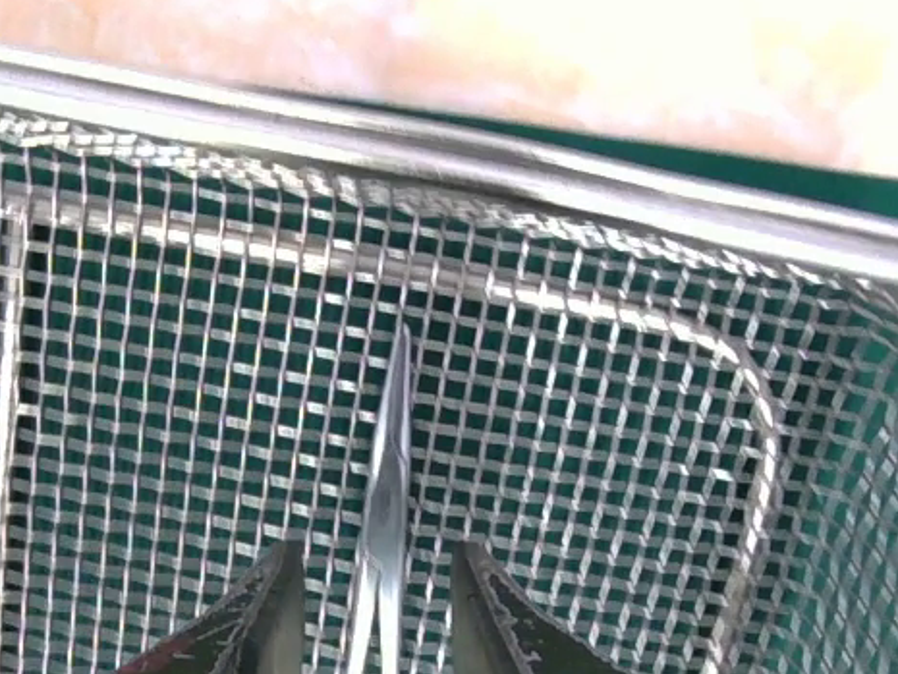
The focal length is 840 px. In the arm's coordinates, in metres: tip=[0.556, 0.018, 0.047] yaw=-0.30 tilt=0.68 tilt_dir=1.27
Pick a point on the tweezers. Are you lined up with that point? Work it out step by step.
Tweezers: at (379, 551)
Where the gripper would land, going straight down: (380, 524)
Offset right in the image ≈ 0.000 m
Offset up in the image ≈ -0.006 m
Image right, in the arm's axes = (cos(yaw), sin(yaw)) = (cos(-0.30), sin(-0.30)) = (0.955, -0.296)
Image up, in the arm's axes = (-sin(yaw), cos(yaw)) = (0.296, 0.955)
Move = offset right · image right + offset up · image up = 0.000 · (0.955, -0.296) + (-0.006) · (0.296, 0.955) = (-0.002, -0.006) m
Target = tip + move = (0.556, 0.018) + (-0.002, -0.006) = (0.554, 0.012) m
Distance to move = √((-0.002)² + (-0.006)²) = 0.006 m
Lined up (within 0.02 m)? 0.006 < 0.02, so yes
